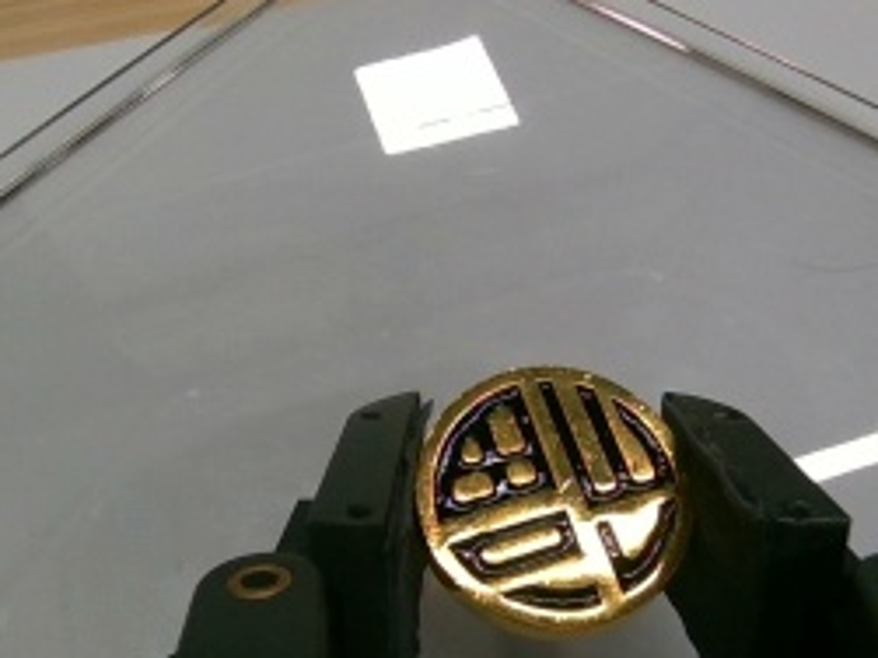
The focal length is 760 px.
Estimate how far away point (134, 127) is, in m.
0.16
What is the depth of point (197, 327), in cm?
14.0
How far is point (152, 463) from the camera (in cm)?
12.8
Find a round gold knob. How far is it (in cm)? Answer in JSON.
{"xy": [550, 498], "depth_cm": 8.8}
